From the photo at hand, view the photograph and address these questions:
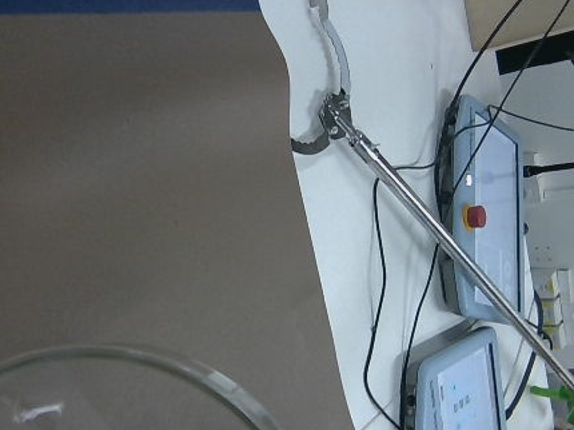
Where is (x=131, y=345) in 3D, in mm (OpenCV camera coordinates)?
(-81, 68, 321)

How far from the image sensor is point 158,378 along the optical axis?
215 mm

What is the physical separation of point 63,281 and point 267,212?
0.151 meters

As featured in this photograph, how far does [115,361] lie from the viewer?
0.701 feet

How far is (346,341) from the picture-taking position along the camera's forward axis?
25.36 inches

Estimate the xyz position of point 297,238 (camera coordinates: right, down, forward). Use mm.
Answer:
(7, 16, 427)

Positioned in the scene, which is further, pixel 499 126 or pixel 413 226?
pixel 499 126

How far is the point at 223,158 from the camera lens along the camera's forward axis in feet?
1.252

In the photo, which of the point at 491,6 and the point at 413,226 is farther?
the point at 491,6

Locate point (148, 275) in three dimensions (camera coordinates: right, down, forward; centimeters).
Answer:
(-7.4, 3.3, 33.1)

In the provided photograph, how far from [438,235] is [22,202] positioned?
21.67 inches

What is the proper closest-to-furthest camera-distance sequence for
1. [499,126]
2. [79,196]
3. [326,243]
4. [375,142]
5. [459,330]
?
[79,196], [326,243], [375,142], [459,330], [499,126]

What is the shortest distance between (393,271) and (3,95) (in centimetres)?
52.4

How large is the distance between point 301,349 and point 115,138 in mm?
191

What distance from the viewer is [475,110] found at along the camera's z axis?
33.87 inches

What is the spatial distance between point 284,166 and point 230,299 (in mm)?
104

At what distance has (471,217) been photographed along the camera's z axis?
0.798 meters

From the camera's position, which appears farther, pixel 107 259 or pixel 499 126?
pixel 499 126

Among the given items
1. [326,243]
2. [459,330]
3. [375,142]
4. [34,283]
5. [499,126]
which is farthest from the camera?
[499,126]

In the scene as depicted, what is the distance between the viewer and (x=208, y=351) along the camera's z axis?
0.358m

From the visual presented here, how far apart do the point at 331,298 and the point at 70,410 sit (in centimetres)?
44.5

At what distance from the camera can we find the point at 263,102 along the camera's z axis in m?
0.412

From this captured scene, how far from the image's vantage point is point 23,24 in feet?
0.958
